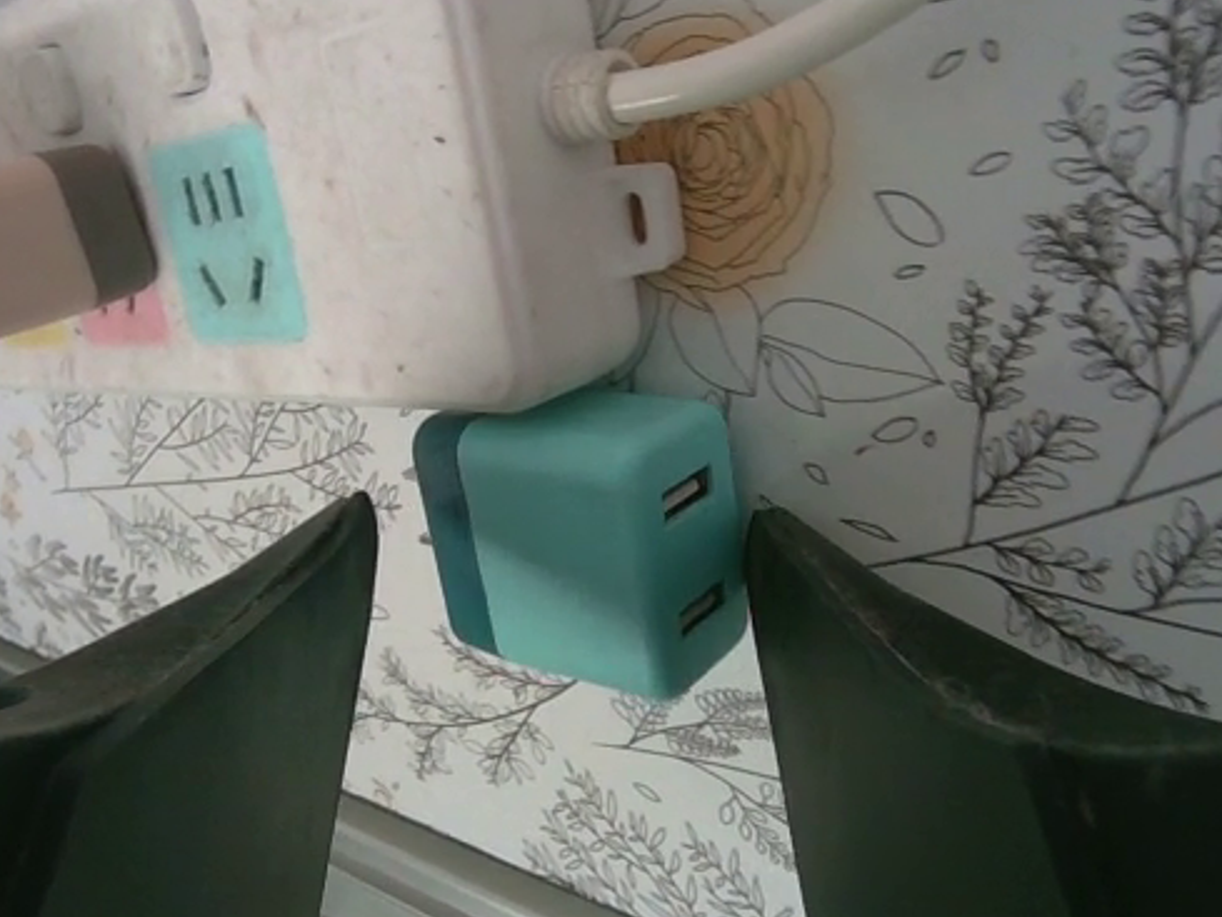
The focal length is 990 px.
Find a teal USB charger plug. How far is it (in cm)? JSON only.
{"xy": [586, 528], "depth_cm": 13.5}
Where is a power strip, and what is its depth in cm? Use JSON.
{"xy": [313, 53], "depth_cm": 13.4}
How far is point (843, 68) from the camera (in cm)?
12.2
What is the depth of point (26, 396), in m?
0.303
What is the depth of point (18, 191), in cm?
15.4
